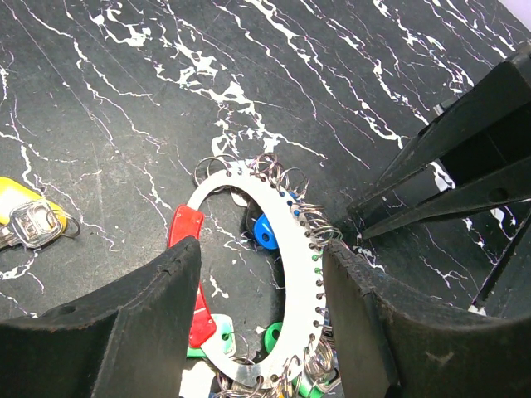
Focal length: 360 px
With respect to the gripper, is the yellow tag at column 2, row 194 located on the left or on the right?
left
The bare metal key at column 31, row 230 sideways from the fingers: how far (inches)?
4.8 in left
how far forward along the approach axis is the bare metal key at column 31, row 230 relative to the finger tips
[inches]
1.0 in
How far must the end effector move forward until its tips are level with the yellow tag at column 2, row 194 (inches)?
1.7 in
